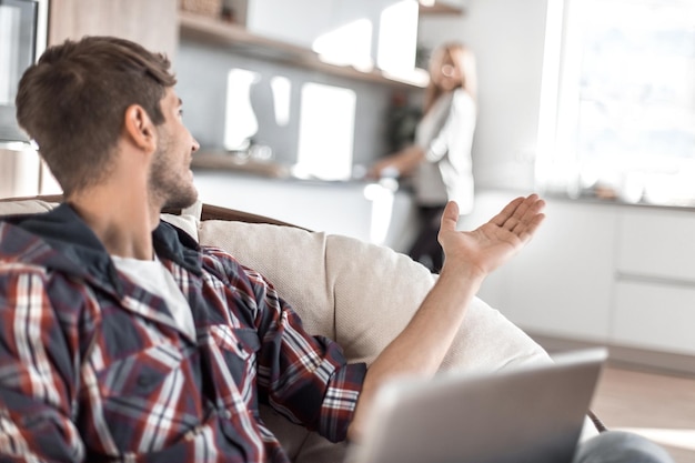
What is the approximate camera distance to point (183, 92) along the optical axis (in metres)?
5.11

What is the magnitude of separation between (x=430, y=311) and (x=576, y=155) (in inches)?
193

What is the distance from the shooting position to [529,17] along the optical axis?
20.4 feet

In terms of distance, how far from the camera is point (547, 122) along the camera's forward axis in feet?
20.5

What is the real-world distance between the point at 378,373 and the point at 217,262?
1.04 ft

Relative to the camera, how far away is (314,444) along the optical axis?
177 centimetres

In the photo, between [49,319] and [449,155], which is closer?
[49,319]

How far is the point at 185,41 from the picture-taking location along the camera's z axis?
16.6 feet

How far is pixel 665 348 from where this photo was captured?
529 cm

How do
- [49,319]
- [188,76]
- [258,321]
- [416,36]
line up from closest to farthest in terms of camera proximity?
[49,319] → [258,321] → [188,76] → [416,36]

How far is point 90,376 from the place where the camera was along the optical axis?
4.20 ft

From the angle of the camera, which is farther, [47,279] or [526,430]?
[47,279]

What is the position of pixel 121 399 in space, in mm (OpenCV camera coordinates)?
(-294, 218, 1306)

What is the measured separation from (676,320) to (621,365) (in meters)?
0.38

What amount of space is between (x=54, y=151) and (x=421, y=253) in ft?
14.4

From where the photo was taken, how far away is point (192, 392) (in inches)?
54.5

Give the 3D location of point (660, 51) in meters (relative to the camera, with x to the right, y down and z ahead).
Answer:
(1.89, -1.09, 6.05)

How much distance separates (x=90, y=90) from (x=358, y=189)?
4.05m

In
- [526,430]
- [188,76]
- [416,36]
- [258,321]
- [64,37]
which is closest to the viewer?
[526,430]

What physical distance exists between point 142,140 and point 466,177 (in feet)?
15.1

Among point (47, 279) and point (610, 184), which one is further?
point (610, 184)

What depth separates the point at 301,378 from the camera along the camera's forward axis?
1.61 metres

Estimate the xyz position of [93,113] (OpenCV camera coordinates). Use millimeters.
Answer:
(-353, -164, 1395)
